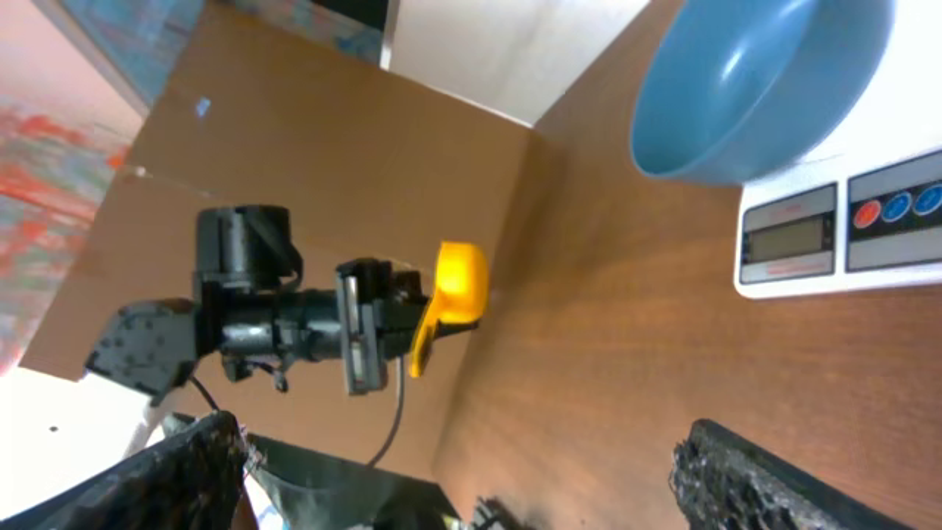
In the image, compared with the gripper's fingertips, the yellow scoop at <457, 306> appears higher.
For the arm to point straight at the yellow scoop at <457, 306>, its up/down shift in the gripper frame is 11.4 centimeters down.
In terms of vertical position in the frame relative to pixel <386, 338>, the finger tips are further down.
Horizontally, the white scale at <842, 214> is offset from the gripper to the right.
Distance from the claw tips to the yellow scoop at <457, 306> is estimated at 27.7 centimeters.
